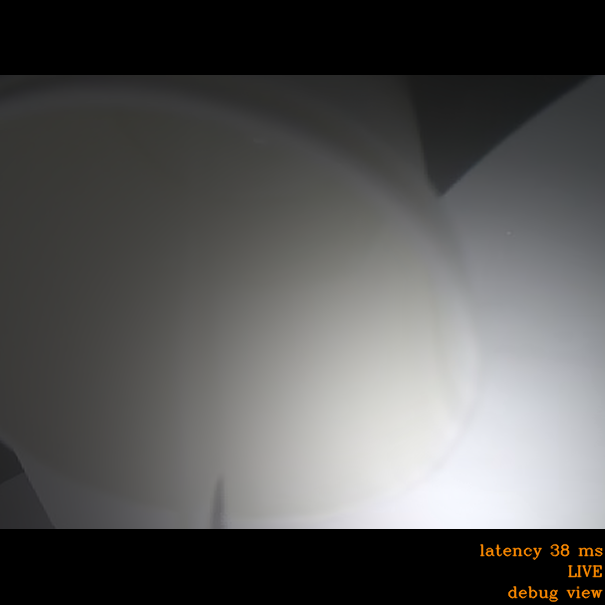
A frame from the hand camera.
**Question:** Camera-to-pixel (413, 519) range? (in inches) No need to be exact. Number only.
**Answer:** 19

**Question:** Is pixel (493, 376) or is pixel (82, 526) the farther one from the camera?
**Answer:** pixel (82, 526)

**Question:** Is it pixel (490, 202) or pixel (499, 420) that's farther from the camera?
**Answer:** pixel (499, 420)

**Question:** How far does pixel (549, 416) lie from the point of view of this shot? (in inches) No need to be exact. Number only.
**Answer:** 15

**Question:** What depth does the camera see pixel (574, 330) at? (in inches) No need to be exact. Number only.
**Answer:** 12

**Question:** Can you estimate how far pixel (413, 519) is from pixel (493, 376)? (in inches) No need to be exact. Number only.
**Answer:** 8

